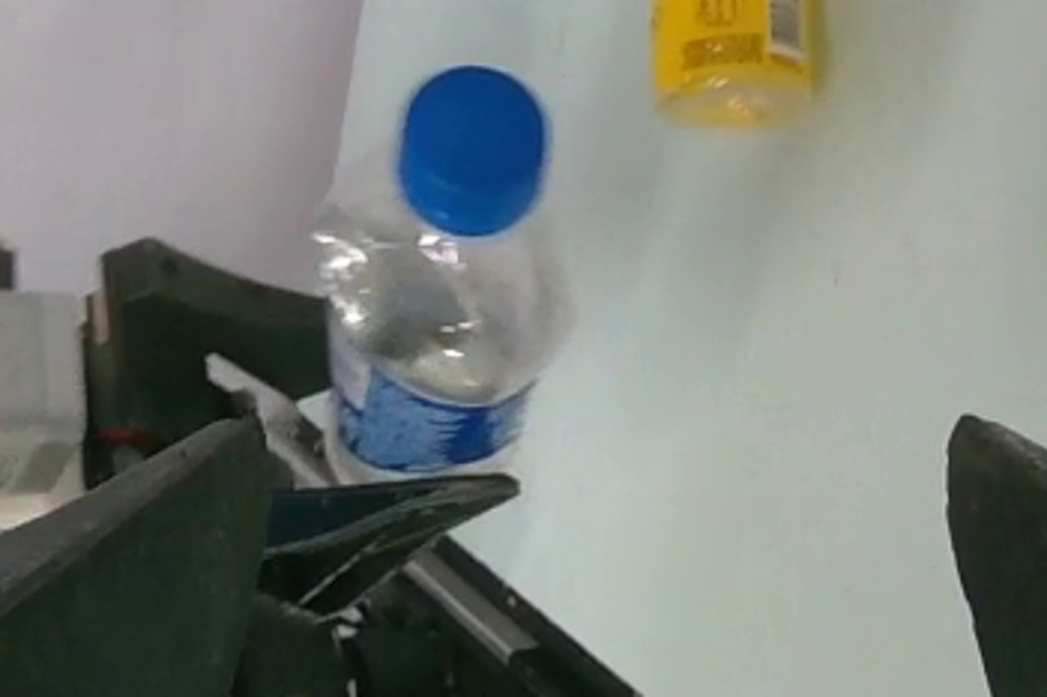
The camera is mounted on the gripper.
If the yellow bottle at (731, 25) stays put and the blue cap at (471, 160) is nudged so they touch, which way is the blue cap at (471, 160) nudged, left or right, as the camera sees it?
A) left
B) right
B
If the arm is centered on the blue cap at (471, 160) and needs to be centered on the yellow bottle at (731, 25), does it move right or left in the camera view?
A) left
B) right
B
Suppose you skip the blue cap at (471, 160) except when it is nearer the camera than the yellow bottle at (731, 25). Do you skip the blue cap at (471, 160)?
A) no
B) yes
A
